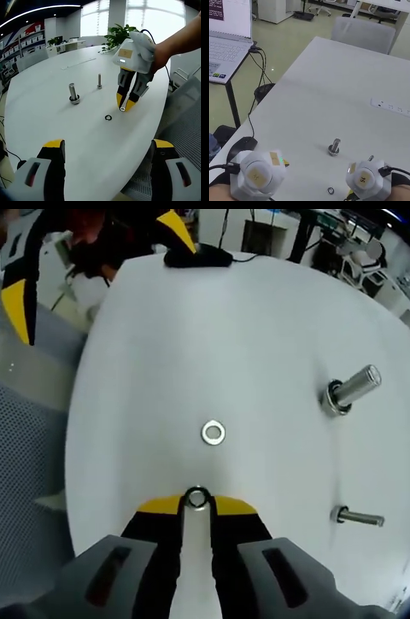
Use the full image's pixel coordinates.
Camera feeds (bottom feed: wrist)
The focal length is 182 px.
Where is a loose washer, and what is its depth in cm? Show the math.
Position in the image: (213, 433)
Endpoints: (213, 420), (213, 445)
Size in the image = 445 − 420 = 25 px
Real size ≈ 2.0 cm
Depth = focal length × real size / size in the image = 182 × 2.0 / 25 = 14.6 cm
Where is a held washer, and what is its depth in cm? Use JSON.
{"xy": [198, 498], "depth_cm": 12.7}
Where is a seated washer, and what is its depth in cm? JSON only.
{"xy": [330, 399], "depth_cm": 12.9}
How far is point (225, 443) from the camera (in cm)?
13.9
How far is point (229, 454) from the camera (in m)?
0.136
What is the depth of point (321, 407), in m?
0.143
